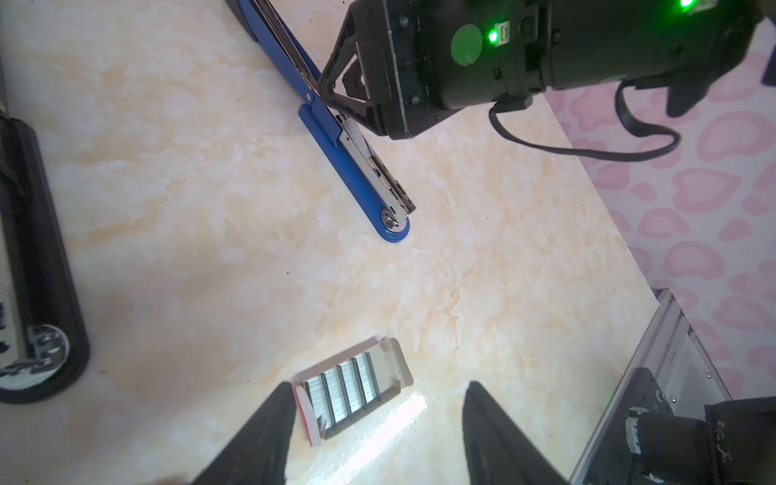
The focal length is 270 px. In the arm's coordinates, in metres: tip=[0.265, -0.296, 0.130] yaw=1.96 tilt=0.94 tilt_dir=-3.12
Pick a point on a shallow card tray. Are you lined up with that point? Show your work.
Shallow card tray: at (401, 369)
Going straight down, the gripper lands at: (300, 379)
Offset right in the picture ≈ 0.077 m
Offset up in the picture ≈ 0.005 m
Picture right, in the arm's axes = (cos(yaw), sin(yaw)) = (cos(1.96), sin(1.96)) = (-0.379, 0.925)
Picture up, in the arm's axes = (-sin(yaw), cos(yaw)) = (-0.925, -0.379)
Move = offset right · picture right + offset up · picture up = 0.077 · (-0.379, 0.925) + 0.005 · (-0.925, -0.379) = (-0.034, 0.069) m
Target = tip + move = (0.265, -0.296) + (-0.034, 0.069) = (0.231, -0.227) m
Length of the move = √((-0.034)² + 0.069²) = 0.077 m
Lined up (within 0.02 m)? 0.077 ≥ 0.02, so no
